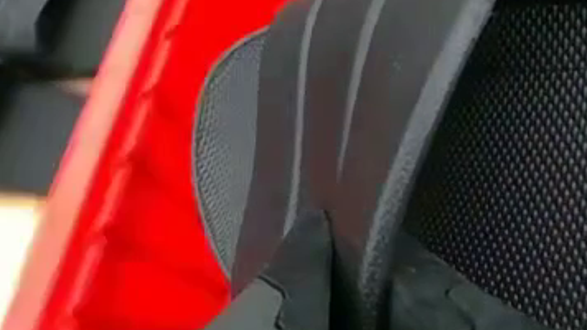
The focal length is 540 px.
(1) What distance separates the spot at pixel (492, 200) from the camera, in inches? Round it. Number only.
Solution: 5
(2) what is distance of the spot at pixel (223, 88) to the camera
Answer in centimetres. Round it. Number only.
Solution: 19
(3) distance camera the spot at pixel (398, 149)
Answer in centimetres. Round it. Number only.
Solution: 8
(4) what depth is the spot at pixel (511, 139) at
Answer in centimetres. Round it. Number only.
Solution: 13
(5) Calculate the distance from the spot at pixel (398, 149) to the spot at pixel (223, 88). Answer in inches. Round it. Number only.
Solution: 4
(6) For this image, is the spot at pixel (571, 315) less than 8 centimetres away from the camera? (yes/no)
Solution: no
